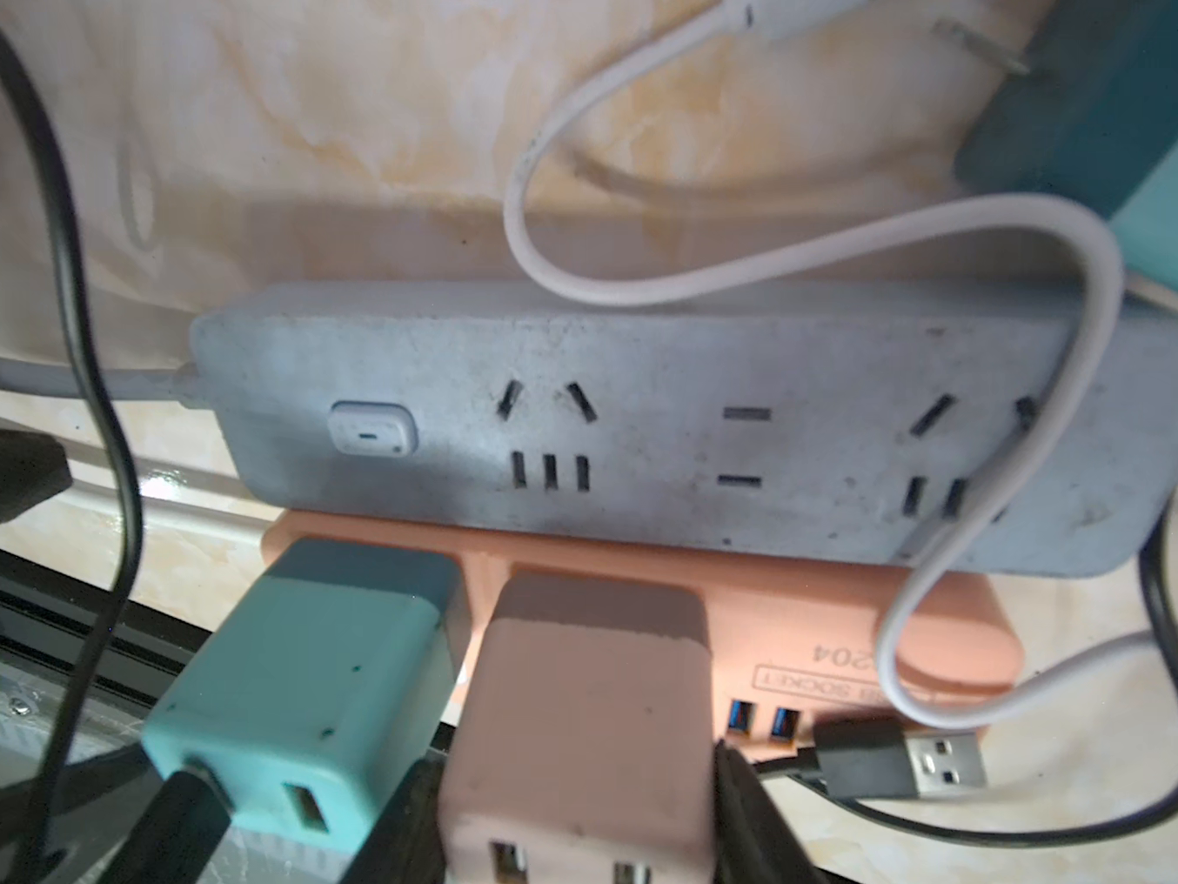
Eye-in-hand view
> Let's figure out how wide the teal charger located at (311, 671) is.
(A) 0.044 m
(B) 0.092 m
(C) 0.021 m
A
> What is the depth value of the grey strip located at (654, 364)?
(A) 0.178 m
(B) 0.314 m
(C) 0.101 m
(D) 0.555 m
C
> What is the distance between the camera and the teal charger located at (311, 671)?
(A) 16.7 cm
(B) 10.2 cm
B
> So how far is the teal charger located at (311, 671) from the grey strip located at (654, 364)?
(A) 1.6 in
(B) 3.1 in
B
